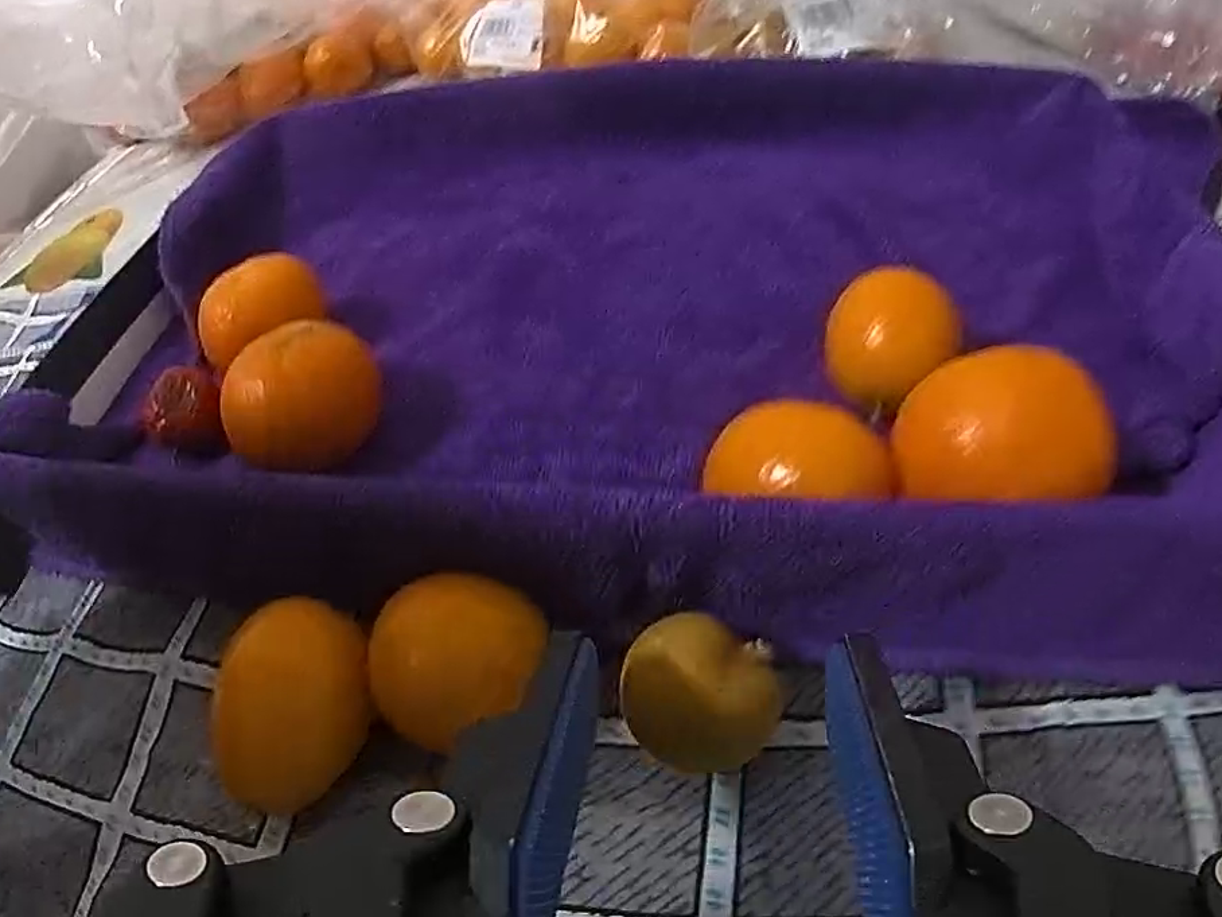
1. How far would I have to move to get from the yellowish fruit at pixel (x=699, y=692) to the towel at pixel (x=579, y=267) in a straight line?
15.1 cm
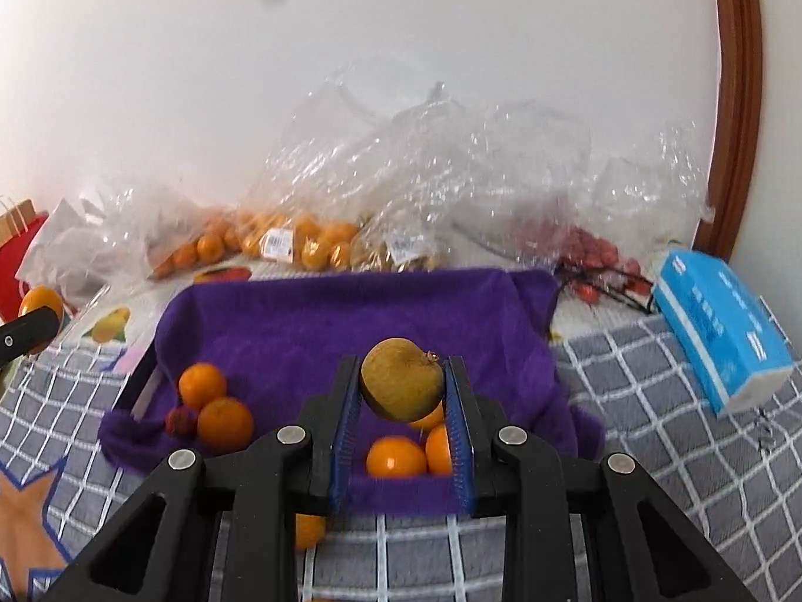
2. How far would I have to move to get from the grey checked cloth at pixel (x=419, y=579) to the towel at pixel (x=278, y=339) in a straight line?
23.6 cm
